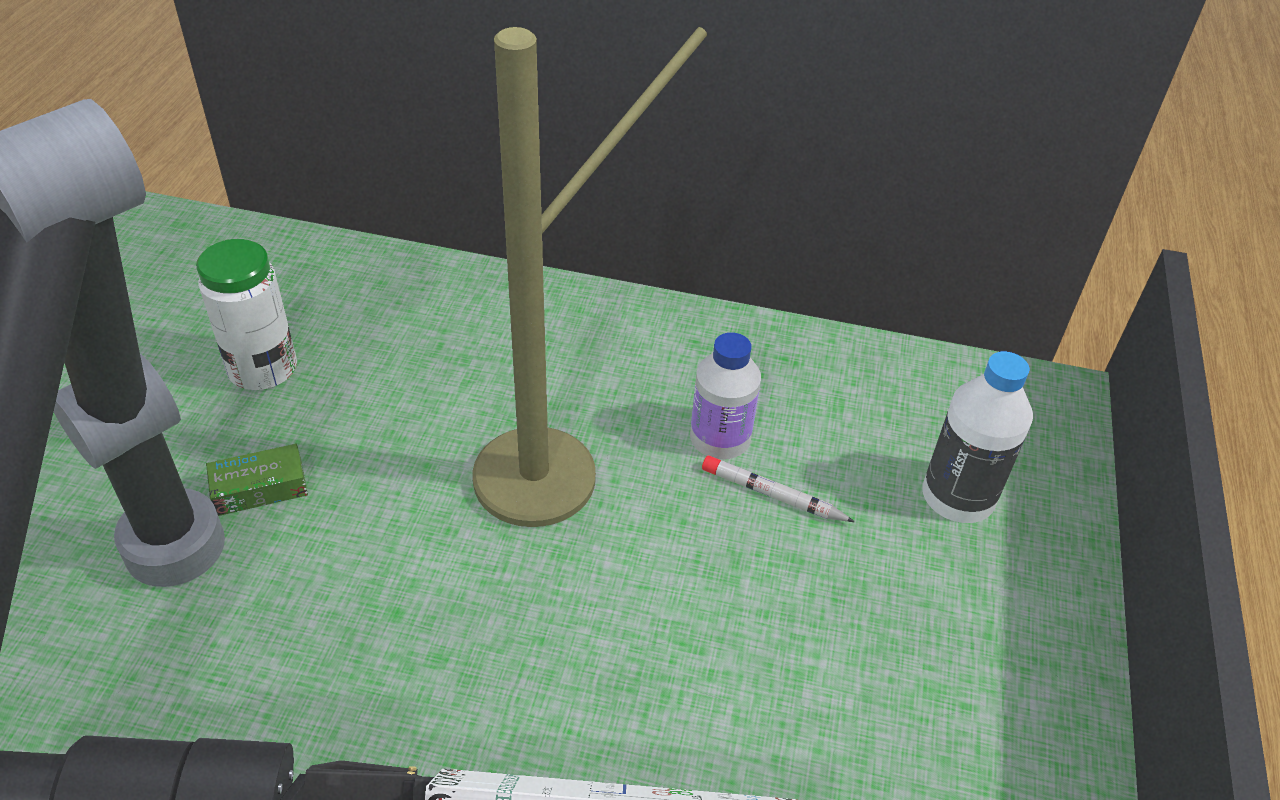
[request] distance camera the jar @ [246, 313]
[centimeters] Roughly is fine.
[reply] 93 centimetres
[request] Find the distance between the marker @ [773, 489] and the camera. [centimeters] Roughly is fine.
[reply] 93 centimetres
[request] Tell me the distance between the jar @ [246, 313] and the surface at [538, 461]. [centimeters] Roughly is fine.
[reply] 27 centimetres
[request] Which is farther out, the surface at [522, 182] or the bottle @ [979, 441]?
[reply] the bottle @ [979, 441]
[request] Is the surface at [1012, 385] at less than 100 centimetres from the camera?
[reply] yes
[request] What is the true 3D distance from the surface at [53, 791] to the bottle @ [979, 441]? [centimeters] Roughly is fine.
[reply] 65 centimetres
